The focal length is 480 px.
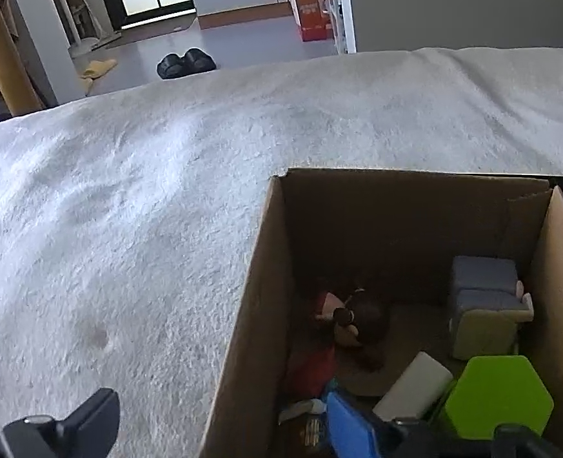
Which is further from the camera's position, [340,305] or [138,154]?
[138,154]

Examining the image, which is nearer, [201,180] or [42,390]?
[42,390]

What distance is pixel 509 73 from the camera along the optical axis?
0.536 meters

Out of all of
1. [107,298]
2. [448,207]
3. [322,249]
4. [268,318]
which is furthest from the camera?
[107,298]

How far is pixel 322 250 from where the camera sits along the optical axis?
250 millimetres

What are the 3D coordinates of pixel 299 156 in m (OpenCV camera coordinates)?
(0.017, -0.067, 0.442)

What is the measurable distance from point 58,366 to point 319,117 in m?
0.360

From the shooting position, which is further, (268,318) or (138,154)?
(138,154)

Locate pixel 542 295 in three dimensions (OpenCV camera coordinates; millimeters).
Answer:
(129, 29, 208)

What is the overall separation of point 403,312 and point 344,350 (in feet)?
0.136

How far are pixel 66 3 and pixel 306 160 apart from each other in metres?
2.811

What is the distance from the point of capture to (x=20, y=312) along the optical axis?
0.317m

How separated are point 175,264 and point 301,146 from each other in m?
0.189

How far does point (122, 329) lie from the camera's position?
28.9cm

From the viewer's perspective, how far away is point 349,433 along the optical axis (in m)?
0.115

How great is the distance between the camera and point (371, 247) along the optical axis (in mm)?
244

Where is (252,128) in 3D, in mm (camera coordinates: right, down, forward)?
(-29, -108, 504)

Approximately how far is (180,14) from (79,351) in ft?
9.618

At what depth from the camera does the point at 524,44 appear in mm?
1373

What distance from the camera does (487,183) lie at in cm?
21.2

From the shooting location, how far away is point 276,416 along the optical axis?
0.687 feet

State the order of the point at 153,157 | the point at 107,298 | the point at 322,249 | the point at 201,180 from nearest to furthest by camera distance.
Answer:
the point at 322,249, the point at 107,298, the point at 201,180, the point at 153,157

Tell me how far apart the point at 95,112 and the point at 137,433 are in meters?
0.524
